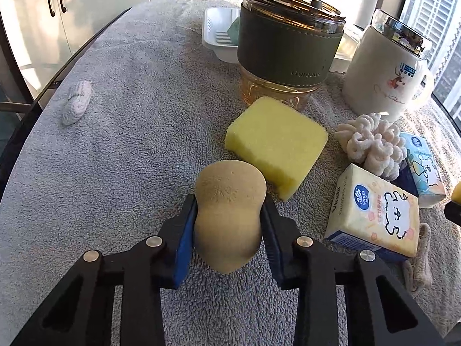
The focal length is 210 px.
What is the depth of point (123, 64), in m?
0.249
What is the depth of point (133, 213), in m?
0.130
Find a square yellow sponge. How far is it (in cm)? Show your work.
Location: (271, 135)
Opposite edges: (244, 110), (310, 170)
Size in the image = sqrt((310 - 244)**2 + (170 - 110)**2) = 89 px
Actual size ~ 6.5 cm
Distance from the camera = focal length * actual size / size in the image = 210 * 6.5 / 89 = 15.3 cm
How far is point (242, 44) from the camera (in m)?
0.162
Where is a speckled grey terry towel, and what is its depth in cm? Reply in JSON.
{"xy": [99, 182], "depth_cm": 14.2}
